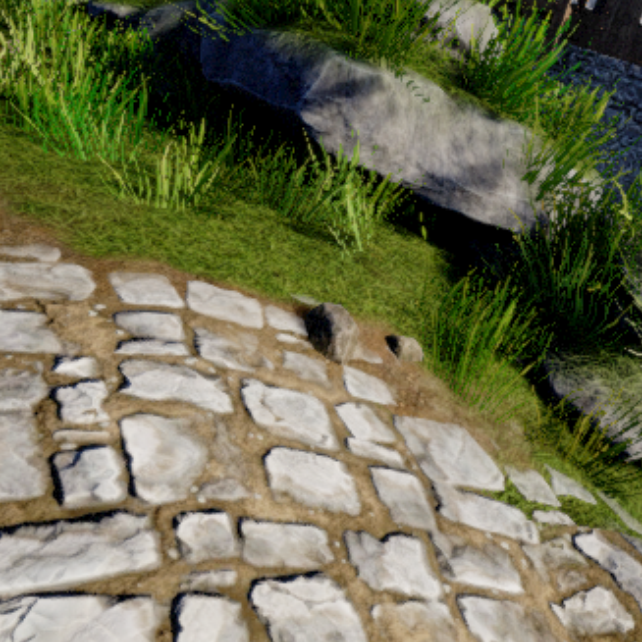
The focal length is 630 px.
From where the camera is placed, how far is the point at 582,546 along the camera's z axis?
7.90ft

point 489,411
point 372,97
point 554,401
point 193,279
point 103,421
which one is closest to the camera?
point 103,421

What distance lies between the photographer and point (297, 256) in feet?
11.6

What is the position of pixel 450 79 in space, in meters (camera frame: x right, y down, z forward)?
(0.97, -1.78, 4.49)

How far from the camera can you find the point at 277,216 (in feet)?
12.7

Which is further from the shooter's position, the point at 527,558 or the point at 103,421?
the point at 527,558

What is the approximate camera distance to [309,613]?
164 centimetres

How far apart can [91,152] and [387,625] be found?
3.17 m

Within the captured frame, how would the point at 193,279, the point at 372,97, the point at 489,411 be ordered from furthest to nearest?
the point at 372,97 > the point at 489,411 > the point at 193,279

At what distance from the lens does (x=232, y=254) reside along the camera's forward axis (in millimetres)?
3261

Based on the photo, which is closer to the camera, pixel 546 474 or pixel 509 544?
pixel 509 544

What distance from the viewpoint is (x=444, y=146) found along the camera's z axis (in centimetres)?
427

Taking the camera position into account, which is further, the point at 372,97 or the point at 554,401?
the point at 372,97

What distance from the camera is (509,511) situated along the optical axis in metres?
2.53

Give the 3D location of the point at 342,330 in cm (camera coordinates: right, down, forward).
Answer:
(11, 4, 284)

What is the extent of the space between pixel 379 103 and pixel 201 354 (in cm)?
241

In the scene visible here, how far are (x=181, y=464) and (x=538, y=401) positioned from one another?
2.43 meters

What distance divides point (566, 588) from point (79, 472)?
1729 millimetres

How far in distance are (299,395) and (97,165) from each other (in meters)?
2.00

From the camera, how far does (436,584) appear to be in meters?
1.96

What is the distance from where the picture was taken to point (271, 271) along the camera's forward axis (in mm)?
3273

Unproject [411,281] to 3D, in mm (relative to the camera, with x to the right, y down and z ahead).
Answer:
(589, -253, 3934)

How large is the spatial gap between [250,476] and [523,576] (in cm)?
106
